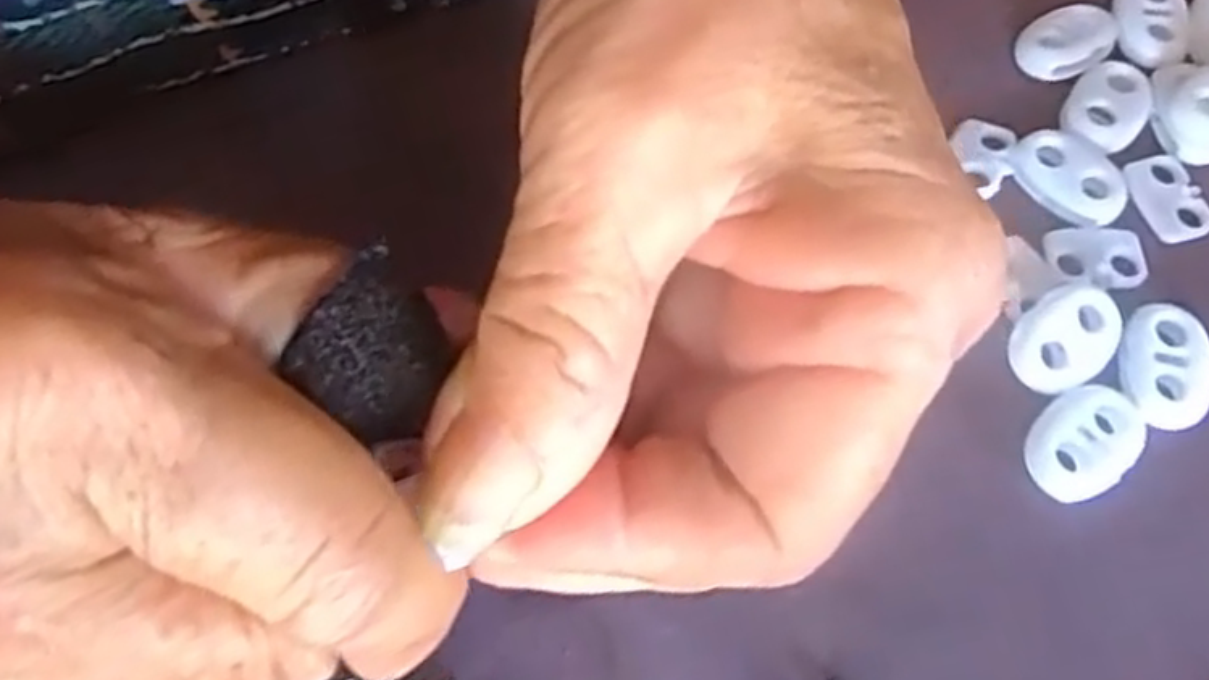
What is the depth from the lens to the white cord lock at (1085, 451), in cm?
18.1
